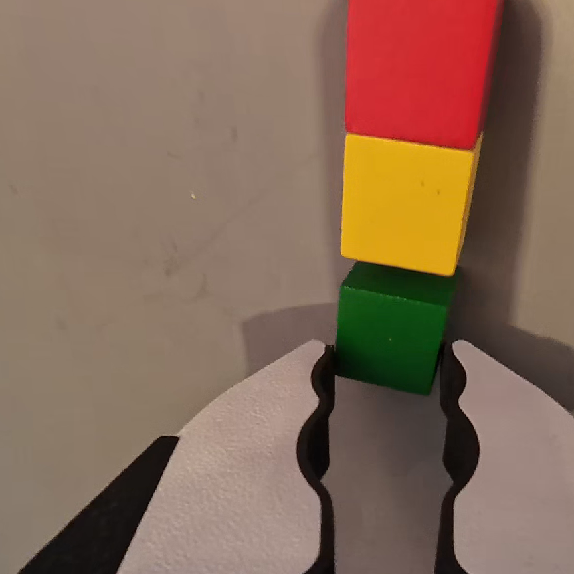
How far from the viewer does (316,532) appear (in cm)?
7.2

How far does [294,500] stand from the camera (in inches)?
3.08

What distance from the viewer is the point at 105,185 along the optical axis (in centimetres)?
16.9

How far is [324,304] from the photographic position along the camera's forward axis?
0.157 metres

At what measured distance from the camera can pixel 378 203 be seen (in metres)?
0.113
